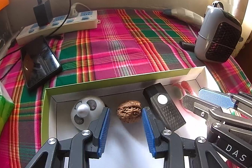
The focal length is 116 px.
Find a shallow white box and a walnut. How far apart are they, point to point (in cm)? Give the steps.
Shallow white box: at (126, 79), depth: about 13.8 cm
Walnut: at (129, 111), depth: about 12.1 cm
Offset in the image plane: about 3.4 cm
Depth offset = 13.8 - 12.1 = 1.7 cm
Distance = sqrt(offset in the image plane^2 + depth offset^2) = sqrt(3.4^2 + 1.7^2) = 3.8 cm
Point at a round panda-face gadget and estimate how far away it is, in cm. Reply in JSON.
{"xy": [83, 113], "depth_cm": 11.7}
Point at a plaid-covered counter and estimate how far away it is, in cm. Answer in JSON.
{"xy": [122, 47], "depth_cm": 22.2}
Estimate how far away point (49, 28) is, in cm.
22.5
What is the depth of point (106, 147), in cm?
11.6
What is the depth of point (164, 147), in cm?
6.6
